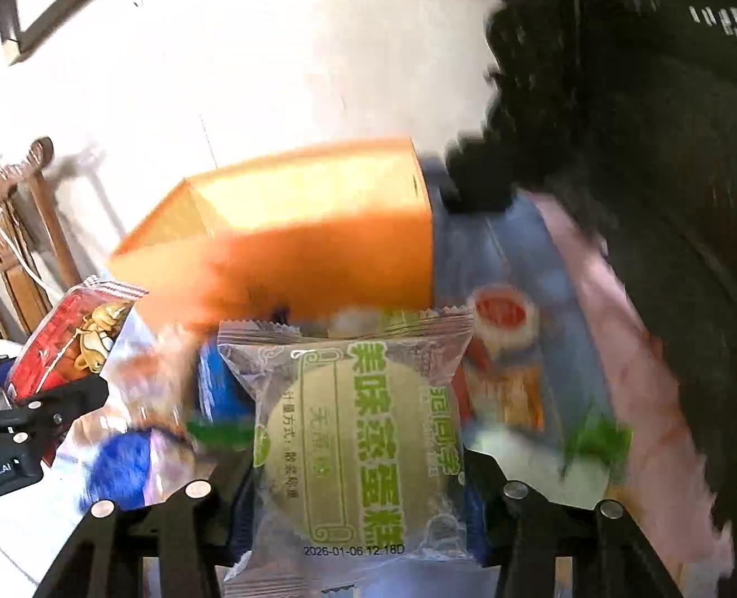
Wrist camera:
Q1. Quick sanity check: the point at 328,43 more than 0.2 m out from the camera?
A1. yes

Q2. i need the depth for the point at 431,77
Answer in metres.
A2. 0.42 m

Q3. need distance the point at 233,64 to the point at 328,43
Answer in metres.
A3. 0.15 m

Q4. I need to know: is the point at 218,175 nearer the camera than the point at 203,294 is?
A4. no

